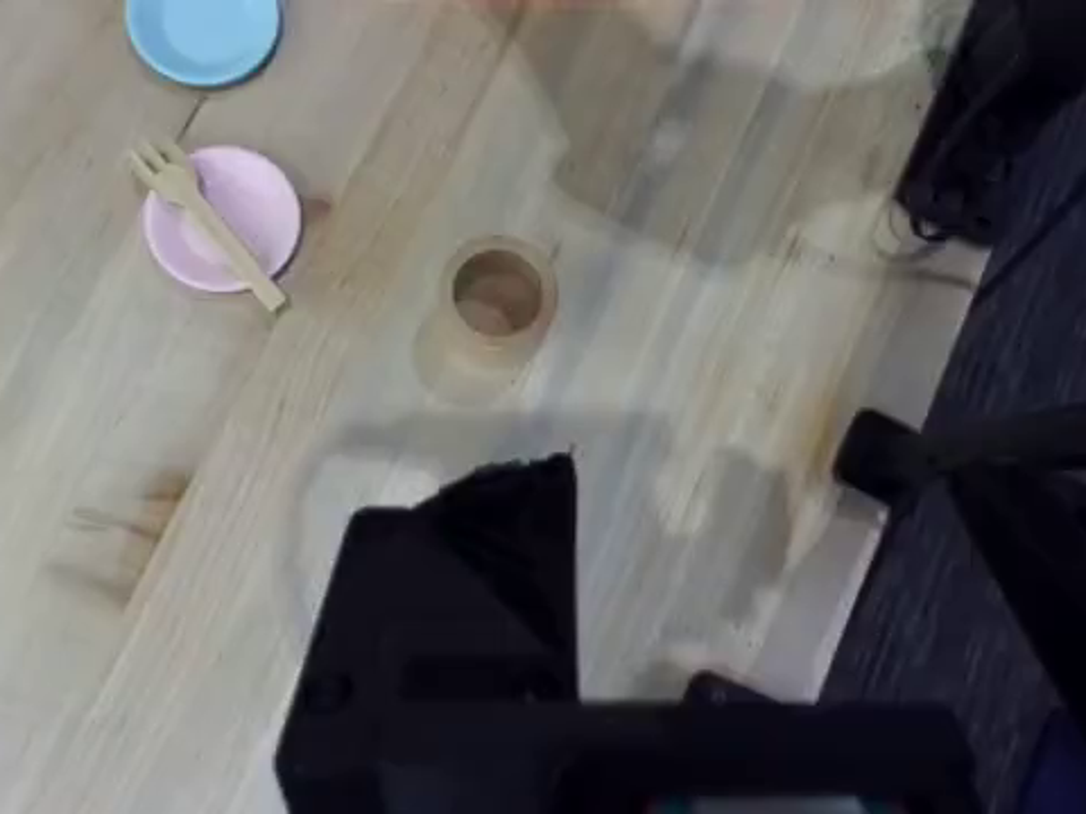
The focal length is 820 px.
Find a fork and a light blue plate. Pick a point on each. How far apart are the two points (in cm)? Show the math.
Fork: at (164, 168), depth ≈ 43.2 cm
Light blue plate: at (204, 41), depth ≈ 45.1 cm
Difference in the image plane ≈ 7.6 cm
Depth difference = 45.1 − 43.2 = 1.9 cm
Straight-line distance = √(difference in the image plane² + depth difference²) = √(7.6² + 1.9²) = 7.8 cm
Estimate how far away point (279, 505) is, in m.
0.434
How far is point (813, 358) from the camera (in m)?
0.481
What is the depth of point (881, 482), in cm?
46.8
